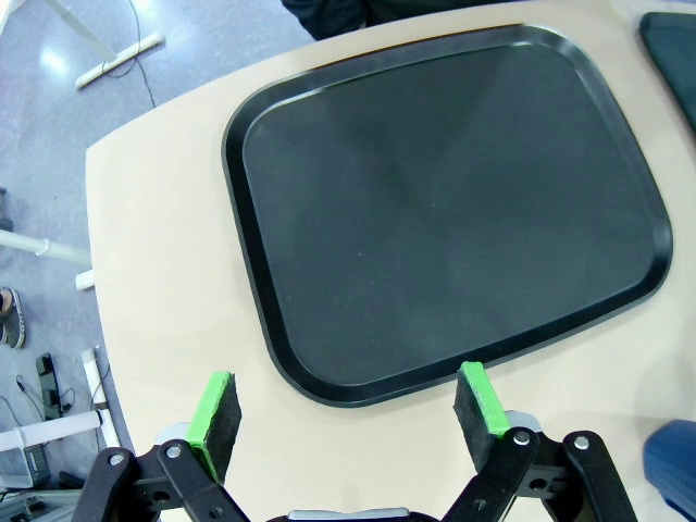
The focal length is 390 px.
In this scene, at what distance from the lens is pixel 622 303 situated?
0.251m

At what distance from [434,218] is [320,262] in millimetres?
91

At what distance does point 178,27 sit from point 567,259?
182.5 centimetres

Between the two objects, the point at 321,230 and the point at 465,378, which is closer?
the point at 465,378

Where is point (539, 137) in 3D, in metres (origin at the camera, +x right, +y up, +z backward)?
(0.158, 0.107, -0.286)

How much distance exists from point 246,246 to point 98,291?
161 mm

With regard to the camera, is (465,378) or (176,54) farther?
(176,54)

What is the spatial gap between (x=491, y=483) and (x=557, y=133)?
0.301m

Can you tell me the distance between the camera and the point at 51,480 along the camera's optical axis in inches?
46.38

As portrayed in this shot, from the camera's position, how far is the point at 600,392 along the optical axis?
0.255 meters

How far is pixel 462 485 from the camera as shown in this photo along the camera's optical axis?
0.848 feet

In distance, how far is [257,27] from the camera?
4.490ft

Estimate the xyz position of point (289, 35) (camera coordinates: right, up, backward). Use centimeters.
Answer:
(-22.5, 90.4, -134.4)

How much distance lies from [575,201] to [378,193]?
0.159 metres

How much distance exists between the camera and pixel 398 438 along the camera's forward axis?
0.881 feet

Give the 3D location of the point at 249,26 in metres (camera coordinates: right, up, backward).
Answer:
(-0.401, 0.987, -1.374)

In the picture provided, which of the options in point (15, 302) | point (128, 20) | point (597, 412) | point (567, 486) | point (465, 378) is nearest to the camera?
point (567, 486)

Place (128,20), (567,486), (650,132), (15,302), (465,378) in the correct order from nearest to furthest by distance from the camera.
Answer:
(567,486)
(465,378)
(650,132)
(15,302)
(128,20)

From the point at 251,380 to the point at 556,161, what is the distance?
29.7 centimetres

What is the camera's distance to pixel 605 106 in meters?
0.281

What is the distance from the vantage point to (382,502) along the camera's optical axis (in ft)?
0.861

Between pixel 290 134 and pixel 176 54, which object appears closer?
pixel 290 134

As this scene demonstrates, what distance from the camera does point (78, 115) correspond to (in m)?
1.424
